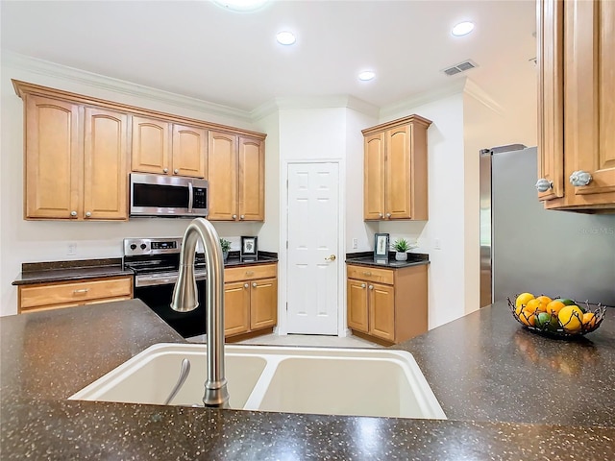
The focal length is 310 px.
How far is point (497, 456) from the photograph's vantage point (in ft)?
1.39

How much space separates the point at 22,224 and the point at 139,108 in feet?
4.84

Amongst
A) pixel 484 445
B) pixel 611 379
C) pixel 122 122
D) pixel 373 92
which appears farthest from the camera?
pixel 373 92

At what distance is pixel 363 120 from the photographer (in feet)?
12.6

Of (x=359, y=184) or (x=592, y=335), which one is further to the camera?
(x=359, y=184)

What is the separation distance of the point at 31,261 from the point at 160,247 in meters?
1.06

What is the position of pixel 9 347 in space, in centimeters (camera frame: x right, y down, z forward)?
(-99, 39, 102)

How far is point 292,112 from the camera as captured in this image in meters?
3.69

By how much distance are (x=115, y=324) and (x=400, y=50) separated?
9.38 feet

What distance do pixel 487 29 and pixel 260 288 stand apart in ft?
10.3

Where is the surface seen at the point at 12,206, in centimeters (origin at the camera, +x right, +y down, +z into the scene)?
(-258, -21, 271)

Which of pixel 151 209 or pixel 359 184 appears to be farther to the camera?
pixel 359 184

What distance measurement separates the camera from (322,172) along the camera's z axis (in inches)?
145

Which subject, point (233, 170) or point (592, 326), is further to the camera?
point (233, 170)

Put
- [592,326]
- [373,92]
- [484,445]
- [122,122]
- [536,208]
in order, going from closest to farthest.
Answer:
[484,445] < [592,326] < [536,208] < [122,122] < [373,92]

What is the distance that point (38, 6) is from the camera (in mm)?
2109

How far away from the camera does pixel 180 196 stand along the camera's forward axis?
3.24 m

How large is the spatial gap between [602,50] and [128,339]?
65.6 inches

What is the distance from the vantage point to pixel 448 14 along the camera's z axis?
7.25 ft

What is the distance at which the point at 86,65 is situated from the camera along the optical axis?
287 cm

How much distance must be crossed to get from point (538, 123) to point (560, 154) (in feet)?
0.65

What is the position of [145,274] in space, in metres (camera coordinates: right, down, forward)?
(-1.47, 0.40, 2.81)

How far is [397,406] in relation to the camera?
2.95ft
